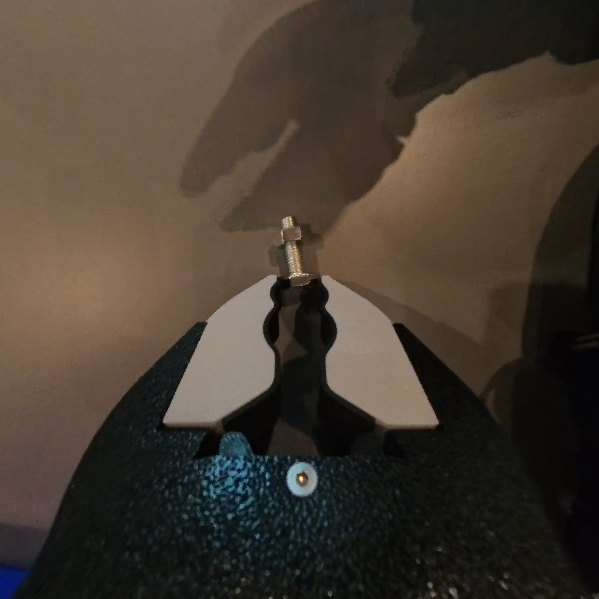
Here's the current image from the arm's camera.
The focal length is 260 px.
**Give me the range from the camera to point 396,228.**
6.0 inches

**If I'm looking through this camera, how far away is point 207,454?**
2.4 inches

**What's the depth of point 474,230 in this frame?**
6.0 inches

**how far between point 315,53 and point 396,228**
4.5 inches

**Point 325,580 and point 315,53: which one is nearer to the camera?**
point 325,580

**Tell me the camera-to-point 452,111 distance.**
6.0 inches

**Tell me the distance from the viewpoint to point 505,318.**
5.9 inches

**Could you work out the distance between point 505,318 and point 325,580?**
6.4 inches

